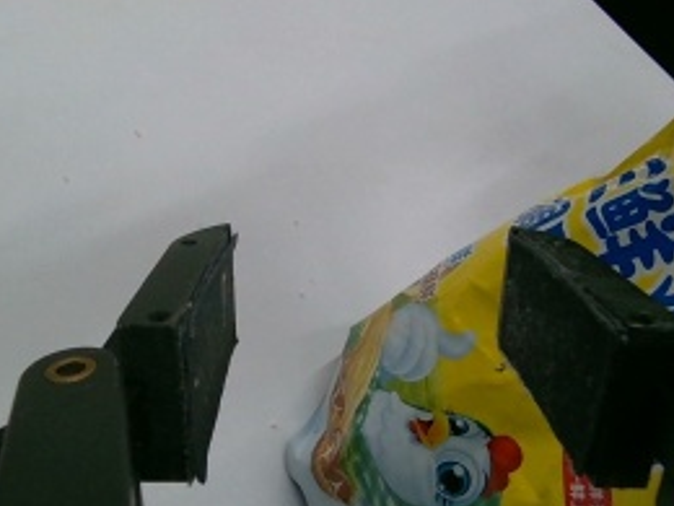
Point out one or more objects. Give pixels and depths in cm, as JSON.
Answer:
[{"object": "pouch", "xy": [672, 273], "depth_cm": 13.4}]

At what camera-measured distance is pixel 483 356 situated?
0.517 ft

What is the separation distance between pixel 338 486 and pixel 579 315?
0.132 meters

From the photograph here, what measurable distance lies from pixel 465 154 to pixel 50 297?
0.260m

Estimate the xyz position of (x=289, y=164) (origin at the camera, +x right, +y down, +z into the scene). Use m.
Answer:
(-0.026, -0.047, 0.301)

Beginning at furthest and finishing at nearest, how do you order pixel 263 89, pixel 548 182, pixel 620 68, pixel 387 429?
pixel 620 68, pixel 548 182, pixel 263 89, pixel 387 429

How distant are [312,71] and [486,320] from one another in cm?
23.3

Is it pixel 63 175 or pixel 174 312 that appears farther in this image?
pixel 63 175

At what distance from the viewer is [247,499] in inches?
8.16

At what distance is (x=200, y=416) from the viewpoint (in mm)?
82

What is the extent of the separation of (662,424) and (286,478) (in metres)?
0.169

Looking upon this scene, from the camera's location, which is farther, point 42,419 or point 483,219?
point 483,219

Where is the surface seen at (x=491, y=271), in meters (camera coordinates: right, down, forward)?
(0.045, 0.005, 0.166)

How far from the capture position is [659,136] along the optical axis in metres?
0.161

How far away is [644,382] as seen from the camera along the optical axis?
2.91 inches

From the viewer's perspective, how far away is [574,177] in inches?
16.00

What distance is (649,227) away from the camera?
140mm

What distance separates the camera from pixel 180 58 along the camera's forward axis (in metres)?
0.307
